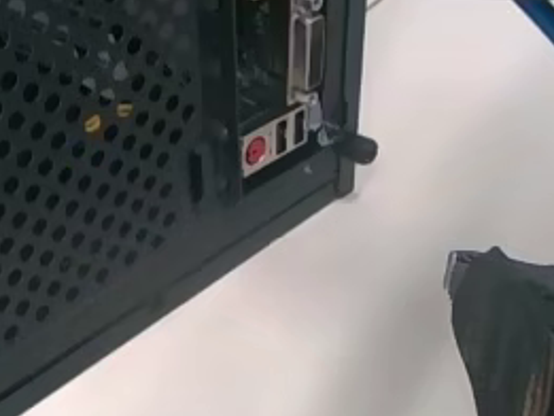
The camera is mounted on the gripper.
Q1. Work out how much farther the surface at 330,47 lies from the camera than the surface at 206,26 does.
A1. 52 millimeters.

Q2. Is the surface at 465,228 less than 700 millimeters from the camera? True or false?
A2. True.

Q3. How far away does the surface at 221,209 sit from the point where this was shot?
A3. 265 millimeters.

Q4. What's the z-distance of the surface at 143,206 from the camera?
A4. 233 millimeters.

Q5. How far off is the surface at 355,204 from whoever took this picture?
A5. 314 millimeters.

